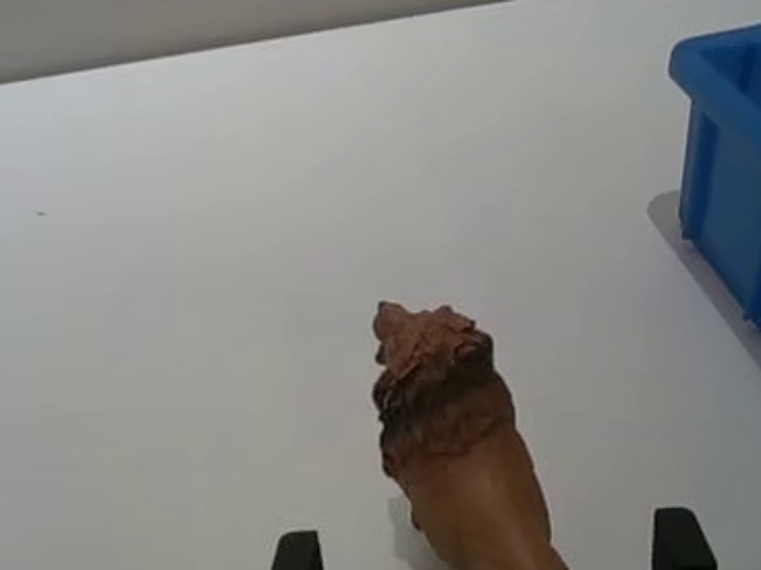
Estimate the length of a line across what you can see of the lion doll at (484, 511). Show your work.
Actual span ≈ 2.7 cm
Edge pixels: (423, 534), (543, 491)
Span in pixels = √((543 − 423)² + (534 − 491)²) = 127 px
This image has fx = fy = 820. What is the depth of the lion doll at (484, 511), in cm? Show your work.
Distance from the camera = focal length × actual span ÷ span in pixels = 820 × 2.7 ÷ 127 = 17.4 cm
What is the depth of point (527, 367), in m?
0.26
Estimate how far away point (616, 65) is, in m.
0.40
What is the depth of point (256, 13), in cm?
46.3
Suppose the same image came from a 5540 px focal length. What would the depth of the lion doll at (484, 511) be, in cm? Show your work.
Distance from the camera = focal length × actual span ÷ span in pixels = 5540 × 2.7 ÷ 127 = 117.8 cm
